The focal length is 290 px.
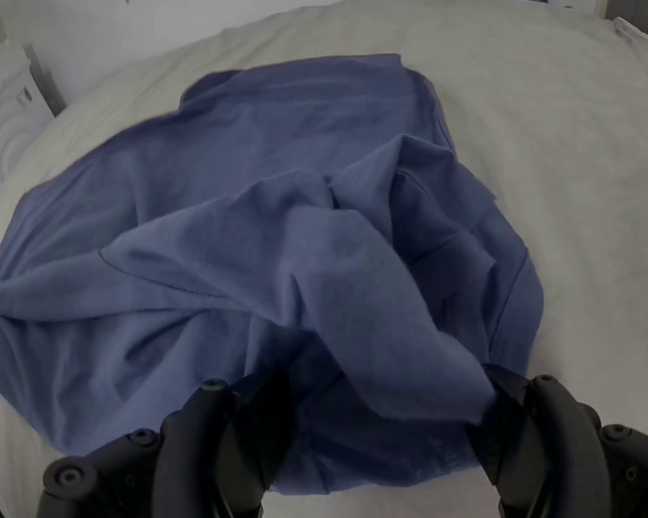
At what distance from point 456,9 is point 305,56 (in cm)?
35.7

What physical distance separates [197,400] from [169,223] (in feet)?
0.26

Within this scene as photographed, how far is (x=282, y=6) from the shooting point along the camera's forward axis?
65.5 cm

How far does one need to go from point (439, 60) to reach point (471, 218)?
0.698 feet

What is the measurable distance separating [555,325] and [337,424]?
0.340ft

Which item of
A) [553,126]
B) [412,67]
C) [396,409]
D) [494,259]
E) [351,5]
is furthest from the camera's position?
[351,5]

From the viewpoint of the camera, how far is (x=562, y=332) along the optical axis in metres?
0.09

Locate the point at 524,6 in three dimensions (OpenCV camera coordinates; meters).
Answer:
(0.444, -0.615, 0.389)

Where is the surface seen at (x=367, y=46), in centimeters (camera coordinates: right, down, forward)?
(4.0, -25.4, 28.4)

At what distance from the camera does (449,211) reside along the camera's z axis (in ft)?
0.43

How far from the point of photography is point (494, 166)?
0.14 metres

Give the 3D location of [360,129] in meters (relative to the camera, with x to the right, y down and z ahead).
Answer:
(0.021, -0.083, 0.173)

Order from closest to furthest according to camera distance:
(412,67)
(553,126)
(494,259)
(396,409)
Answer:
1. (396,409)
2. (494,259)
3. (553,126)
4. (412,67)

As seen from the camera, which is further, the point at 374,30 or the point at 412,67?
the point at 374,30

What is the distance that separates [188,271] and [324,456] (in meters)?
0.10

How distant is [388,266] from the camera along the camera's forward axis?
0.10 m

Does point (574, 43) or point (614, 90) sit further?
point (574, 43)

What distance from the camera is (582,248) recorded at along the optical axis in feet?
0.35

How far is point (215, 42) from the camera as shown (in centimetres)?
52.3

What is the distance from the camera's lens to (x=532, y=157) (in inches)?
5.61

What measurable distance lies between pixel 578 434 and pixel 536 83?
0.953ft

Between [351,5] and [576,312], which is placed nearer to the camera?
[576,312]

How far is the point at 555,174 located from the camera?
0.13 meters
